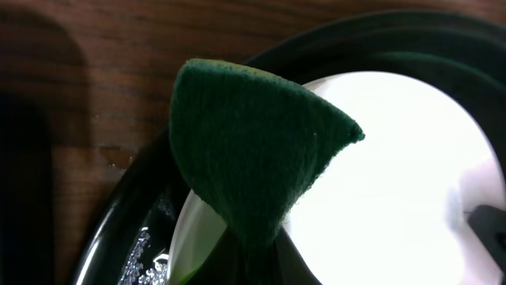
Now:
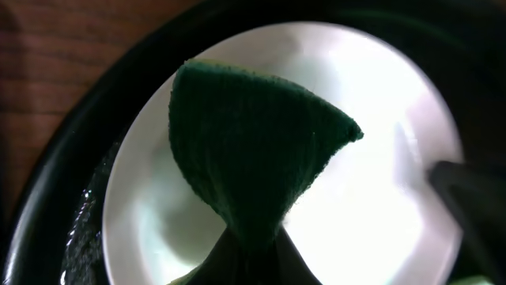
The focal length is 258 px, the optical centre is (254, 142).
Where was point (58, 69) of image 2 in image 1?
[119, 104]
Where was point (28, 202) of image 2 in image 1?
[90, 244]
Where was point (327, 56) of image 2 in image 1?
[383, 101]
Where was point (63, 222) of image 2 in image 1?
[118, 262]
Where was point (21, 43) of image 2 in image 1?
[86, 78]
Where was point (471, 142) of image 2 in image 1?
out of view
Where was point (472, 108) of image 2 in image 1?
out of view
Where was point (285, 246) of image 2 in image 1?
on the gripper
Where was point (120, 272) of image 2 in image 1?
out of view
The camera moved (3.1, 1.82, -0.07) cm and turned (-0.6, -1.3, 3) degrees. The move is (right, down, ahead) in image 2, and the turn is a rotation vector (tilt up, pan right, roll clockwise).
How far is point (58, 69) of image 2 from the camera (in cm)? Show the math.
Match in image 1: (119, 104)
Lens distortion: small
Without the rotation = (119, 104) rotated by (0.6, 1.3, -3) degrees = (124, 109)
Shift in x = 124 - 58 = 66 px
Pixels from centre = 124 - 254 = -130 px
Depth = (focal length * move right - pixels from centre * move ahead) / shift = (258 * 3.1 - (-130) * (-0.07)) / 66 = (799.8 - 9.1) / 66 = 790.7 / 66 = 12.0 cm
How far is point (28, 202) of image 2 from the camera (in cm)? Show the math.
Match in image 1: (90, 244)
Lens distortion: small
Without the rotation = (90, 244) rotated by (0.6, 1.3, -3) degrees = (104, 248)
Shift in x = 104 - 28 = 76 px
Pixels from centre = 104 - 254 = -150 px
Depth = (focal length * move right - pixels from centre * move ahead) / shift = (258 * 3.1 - (-150) * (-0.07)) / 76 = (799.8 - 10.5) / 76 = 789.3 / 76 = 10.4 cm
